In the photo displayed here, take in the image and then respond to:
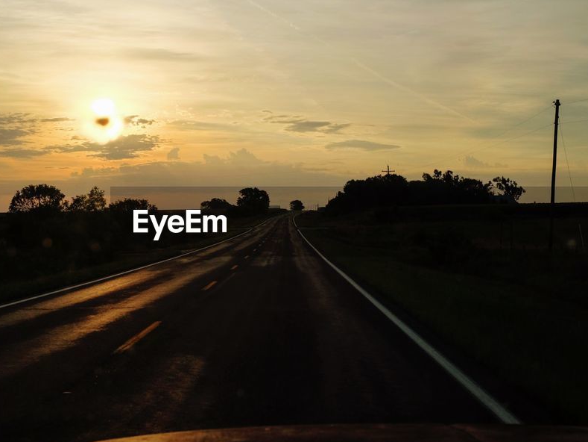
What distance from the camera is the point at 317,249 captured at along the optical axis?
4921 cm

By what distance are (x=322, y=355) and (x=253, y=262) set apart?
82.7ft

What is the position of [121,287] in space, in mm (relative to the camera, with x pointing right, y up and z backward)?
(-5354, -2081, -21567)

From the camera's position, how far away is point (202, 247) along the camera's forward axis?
186 ft

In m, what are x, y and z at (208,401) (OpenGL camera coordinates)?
(-0.87, -1.83, -7.11)

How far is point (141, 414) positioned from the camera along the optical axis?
258 inches

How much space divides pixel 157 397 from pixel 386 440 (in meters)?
3.97

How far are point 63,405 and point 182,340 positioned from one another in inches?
170

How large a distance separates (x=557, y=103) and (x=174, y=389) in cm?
4093

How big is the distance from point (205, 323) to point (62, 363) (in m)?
4.29

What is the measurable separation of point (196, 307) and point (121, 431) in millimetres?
9944

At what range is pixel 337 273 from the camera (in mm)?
26889

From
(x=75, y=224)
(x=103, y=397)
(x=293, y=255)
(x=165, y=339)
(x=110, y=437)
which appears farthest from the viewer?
(x=75, y=224)

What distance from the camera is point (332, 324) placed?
1309cm

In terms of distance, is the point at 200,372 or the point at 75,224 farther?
the point at 75,224

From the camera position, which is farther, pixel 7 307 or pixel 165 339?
pixel 7 307

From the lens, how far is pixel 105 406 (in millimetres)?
6870

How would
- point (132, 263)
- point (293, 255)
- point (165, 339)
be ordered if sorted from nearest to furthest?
point (165, 339) → point (132, 263) → point (293, 255)

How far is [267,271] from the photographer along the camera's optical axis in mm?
28451

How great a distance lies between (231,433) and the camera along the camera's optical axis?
4382 mm

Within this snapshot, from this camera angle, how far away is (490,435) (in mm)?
3872

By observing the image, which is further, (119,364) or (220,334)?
(220,334)

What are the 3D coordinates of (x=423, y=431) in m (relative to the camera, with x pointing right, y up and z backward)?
(0.73, -1.20, -4.04)
